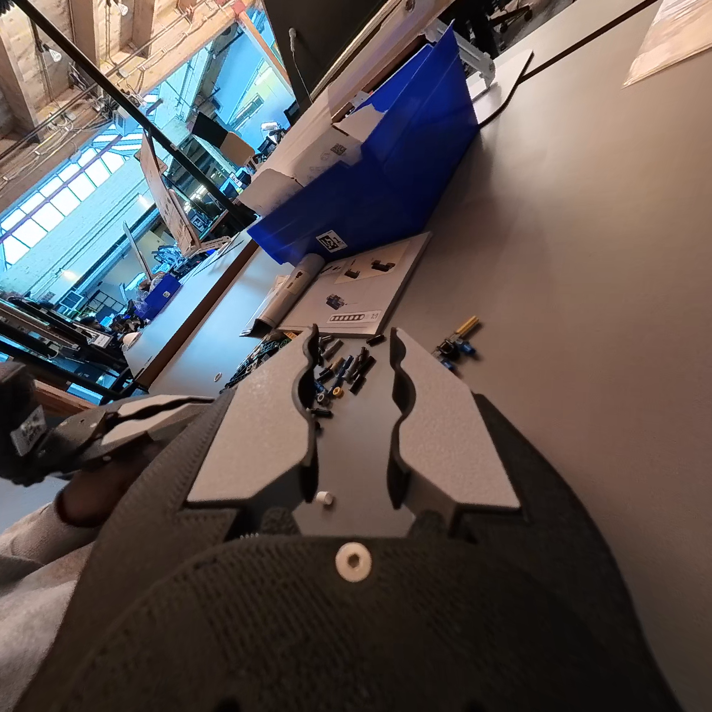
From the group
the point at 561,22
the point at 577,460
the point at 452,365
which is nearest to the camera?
the point at 577,460

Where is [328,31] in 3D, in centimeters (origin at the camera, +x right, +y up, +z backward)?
(-3.5, 40.9, -37.7)

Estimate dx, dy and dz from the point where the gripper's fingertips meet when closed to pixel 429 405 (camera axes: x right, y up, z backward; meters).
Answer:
(0.022, -0.029, 0.065)

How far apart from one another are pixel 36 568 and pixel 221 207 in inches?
192.30

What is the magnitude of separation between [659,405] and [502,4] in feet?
16.11

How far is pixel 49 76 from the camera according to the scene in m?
3.93

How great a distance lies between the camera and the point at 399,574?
0.158 feet

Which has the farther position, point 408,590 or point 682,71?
point 682,71

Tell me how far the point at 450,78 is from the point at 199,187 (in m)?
5.83

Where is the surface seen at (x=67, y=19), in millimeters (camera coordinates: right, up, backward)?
(-3525, 4104, -3647)

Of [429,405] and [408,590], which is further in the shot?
[429,405]

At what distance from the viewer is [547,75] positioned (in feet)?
1.10

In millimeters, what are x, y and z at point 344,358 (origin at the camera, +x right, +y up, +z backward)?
(-10, -2, -275)

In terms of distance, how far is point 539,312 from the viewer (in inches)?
6.68

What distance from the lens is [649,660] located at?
43 mm

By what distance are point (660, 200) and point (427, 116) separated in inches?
8.97

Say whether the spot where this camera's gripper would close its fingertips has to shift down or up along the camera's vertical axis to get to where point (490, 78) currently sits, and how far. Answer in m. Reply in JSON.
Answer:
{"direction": "up", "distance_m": 0.364}

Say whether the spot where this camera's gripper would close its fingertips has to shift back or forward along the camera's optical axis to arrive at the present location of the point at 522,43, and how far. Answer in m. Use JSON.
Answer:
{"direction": "forward", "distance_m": 0.297}

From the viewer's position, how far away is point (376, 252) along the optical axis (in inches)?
13.77

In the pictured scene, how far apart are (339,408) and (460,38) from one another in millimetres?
459

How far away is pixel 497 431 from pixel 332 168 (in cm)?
29.1

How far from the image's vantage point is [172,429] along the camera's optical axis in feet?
1.00

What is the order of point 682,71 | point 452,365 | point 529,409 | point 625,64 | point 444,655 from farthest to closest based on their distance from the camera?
point 625,64 → point 682,71 → point 452,365 → point 529,409 → point 444,655

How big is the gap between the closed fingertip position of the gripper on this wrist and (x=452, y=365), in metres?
0.07

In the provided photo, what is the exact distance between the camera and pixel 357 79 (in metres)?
0.38

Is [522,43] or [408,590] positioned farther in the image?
[522,43]

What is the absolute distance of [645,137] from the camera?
0.634 ft
